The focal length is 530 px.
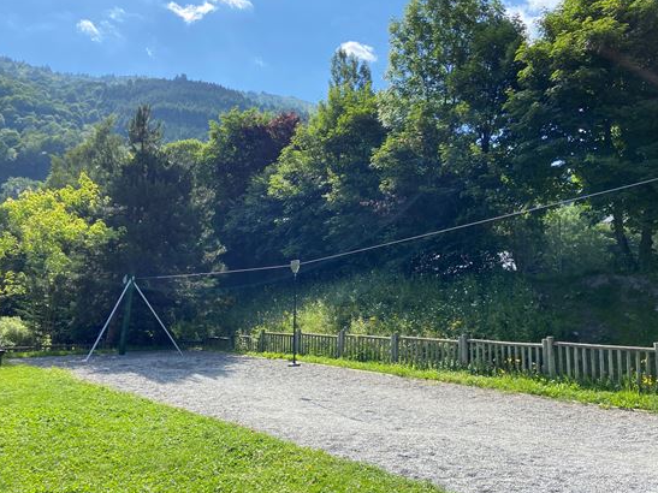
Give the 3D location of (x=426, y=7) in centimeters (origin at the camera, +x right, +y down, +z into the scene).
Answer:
(377, -925, 2071)

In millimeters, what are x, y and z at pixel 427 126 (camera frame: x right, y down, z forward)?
(3505, -4259, 18975)

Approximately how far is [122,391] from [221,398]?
6.95 ft

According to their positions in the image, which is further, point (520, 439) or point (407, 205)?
point (407, 205)

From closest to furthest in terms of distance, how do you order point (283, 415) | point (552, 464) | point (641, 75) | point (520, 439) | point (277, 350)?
point (552, 464) → point (520, 439) → point (283, 415) → point (641, 75) → point (277, 350)

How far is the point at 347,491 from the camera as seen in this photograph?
459 centimetres

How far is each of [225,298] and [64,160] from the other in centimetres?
2630

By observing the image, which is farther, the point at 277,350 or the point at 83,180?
the point at 83,180

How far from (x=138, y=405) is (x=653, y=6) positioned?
1496 cm

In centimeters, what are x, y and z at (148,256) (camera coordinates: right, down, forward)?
(-716, 40, 2090)

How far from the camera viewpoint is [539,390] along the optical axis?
971cm

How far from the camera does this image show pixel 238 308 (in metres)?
24.4

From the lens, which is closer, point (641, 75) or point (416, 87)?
point (641, 75)

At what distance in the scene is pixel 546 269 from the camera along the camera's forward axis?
741 inches

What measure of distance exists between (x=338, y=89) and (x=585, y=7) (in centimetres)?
1291

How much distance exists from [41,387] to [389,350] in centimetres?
789

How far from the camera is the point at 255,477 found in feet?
16.0

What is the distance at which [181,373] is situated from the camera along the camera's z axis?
13094 mm

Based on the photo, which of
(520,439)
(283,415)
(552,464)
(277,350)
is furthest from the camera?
(277,350)

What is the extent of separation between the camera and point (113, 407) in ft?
26.5

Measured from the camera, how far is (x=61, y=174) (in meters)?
38.8

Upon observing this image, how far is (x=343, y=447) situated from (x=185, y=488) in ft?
7.07

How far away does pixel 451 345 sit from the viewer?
479 inches
